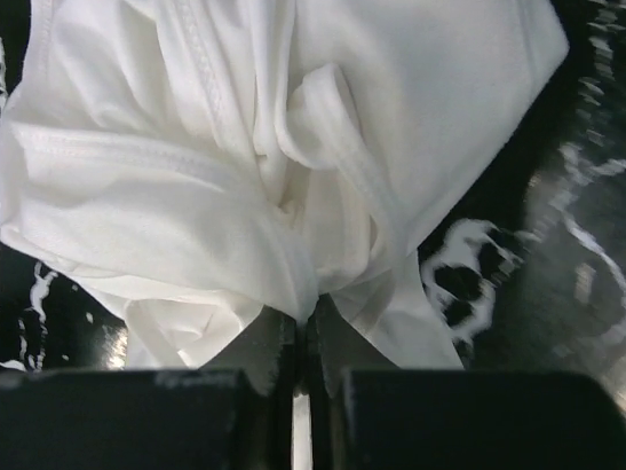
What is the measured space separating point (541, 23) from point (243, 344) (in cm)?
10.7

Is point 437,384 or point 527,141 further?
point 527,141

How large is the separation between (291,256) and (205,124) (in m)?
0.042

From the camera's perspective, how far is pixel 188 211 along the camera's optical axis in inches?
4.42

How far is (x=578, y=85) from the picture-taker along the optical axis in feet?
0.404

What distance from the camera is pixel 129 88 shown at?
12.4 centimetres

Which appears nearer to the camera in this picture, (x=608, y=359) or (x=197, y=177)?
(x=197, y=177)

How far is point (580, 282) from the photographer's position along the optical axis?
0.134 meters

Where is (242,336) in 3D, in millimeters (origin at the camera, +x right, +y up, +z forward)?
(-15, -22, 96)

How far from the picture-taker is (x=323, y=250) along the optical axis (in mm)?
119

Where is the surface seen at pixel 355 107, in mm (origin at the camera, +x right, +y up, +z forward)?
(11, 33, 116)

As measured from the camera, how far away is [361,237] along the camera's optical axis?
0.391 feet

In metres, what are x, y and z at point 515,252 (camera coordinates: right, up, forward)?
(0.062, -0.005, 0.138)

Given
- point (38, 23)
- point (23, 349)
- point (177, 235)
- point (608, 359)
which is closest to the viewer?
point (177, 235)

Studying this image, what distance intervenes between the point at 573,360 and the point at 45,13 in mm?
214

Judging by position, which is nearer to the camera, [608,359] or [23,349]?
[608,359]

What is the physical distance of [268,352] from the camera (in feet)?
0.282

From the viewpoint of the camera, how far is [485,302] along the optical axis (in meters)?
0.144

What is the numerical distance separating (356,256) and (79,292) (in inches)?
5.70

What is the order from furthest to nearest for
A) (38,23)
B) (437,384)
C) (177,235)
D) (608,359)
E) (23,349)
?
(23,349) > (38,23) > (608,359) > (177,235) > (437,384)

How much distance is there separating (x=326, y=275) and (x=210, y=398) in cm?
8.7

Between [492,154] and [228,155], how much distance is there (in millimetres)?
71

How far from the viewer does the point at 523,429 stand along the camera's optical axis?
3.2 cm
